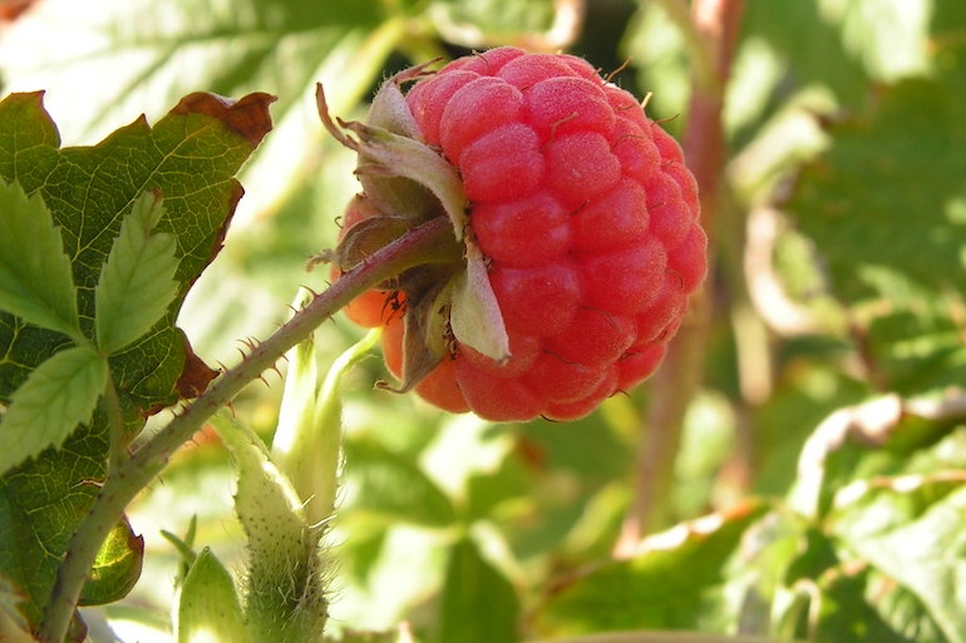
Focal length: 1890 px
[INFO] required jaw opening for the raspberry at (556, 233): 1.9 cm.
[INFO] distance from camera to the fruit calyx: 10.0 cm.
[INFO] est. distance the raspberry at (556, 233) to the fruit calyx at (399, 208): 0.9 cm.
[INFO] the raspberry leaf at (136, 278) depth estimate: 9.6 cm.
